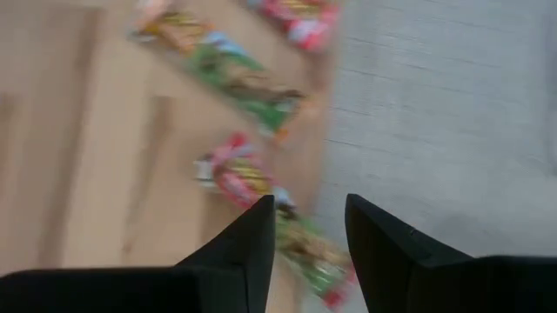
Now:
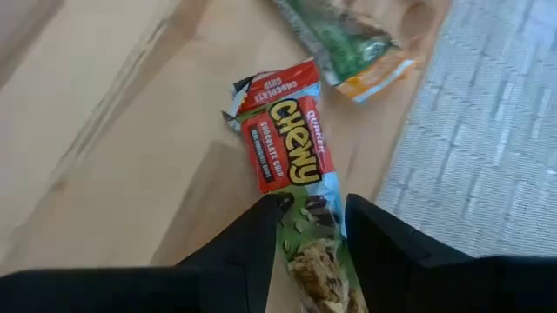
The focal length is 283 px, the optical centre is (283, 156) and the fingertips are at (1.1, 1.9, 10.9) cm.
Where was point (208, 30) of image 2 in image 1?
[177, 121]
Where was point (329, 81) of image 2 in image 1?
[265, 133]
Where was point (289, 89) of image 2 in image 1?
[237, 151]
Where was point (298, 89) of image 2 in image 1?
[242, 149]
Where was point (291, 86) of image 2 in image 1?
[237, 149]
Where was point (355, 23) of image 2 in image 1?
[271, 93]
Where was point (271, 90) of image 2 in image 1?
[227, 155]
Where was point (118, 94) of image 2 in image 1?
[137, 184]
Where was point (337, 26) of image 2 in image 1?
[259, 99]
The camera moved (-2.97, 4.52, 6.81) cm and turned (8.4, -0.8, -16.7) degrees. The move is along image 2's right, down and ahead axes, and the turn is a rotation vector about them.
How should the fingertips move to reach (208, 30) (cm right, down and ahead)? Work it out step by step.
Same point in image 1: (177, 121)
Lens distortion: small
With the camera's turn undone = (177, 121) rotated by (-8.4, 0.8, 16.7) degrees = (191, 134)
Parallax in y = 134 - 30 = 104 px
Pixels from centre = 134 - 156 = -22 px
Depth = (focal length * move down - pixels from centre * move ahead) / parallax = (283 * 4.52 - (-22) * 6.81) / 104 = (1279.16 - (-149.82)) / 104 = 1428.98 / 104 = 13.7 cm
Right of the camera = (x - centre x) * depth / focal length = (208 - 283) * 13.7 / 283 = -3.6 cm
Down from the camera = (y - centre y) * depth / focal length = (30 - 156) * 13.7 / 283 = -6.1 cm
Offset = (right, down, depth) - fingertips = (-3.6, -6.1, 13.7) - (1.1, 1.9, 10.9) = (-4.7, -8.0, 2.8) cm
Between the fingers? no
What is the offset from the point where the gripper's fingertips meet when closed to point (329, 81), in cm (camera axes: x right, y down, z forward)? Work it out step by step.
Same point in image 1: (265, 133)
Lens distortion: small
With the camera's turn undone = (265, 133) rotated by (-8.4, 0.8, 16.7) degrees = (270, 170)
Parallax in y = 170 - 81 = 89 px
Pixels from centre = 170 - 156 = 14 px
Depth = (focal length * move down - pixels from centre * move ahead) / parallax = (283 * 4.52 - 14 * 6.81) / 89 = (1279.16 - 95.34) / 89 = 1183.82 / 89 = 13.3 cm
Right of the camera = (x - centre x) * depth / focal length = (329 - 283) * 13.3 / 283 = 2.2 cm
Down from the camera = (y - centre y) * depth / focal length = (81 - 156) * 13.3 / 283 = -3.5 cm
Offset = (right, down, depth) - fingertips = (2.2, -3.5, 13.3) - (1.1, 1.9, 10.9) = (1.1, -5.4, 2.4) cm
Between the fingers? no
